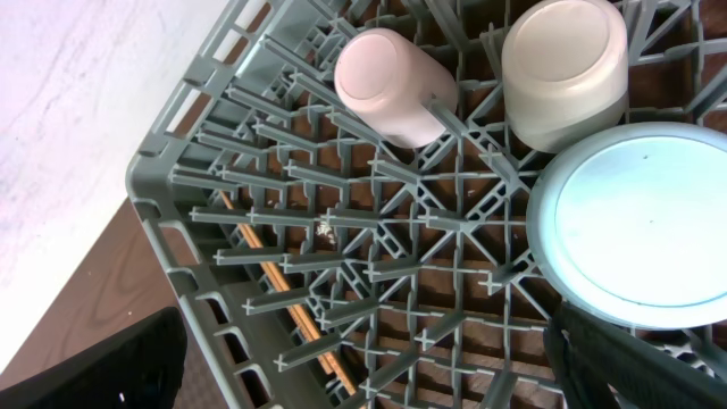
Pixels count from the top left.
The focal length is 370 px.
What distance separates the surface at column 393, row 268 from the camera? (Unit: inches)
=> 11.3
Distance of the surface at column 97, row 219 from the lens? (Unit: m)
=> 0.565
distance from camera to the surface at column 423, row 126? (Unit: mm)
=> 280
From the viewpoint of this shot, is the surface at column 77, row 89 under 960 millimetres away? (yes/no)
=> yes
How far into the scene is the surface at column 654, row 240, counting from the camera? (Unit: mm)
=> 172
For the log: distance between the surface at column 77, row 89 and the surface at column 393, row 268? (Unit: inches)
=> 16.0
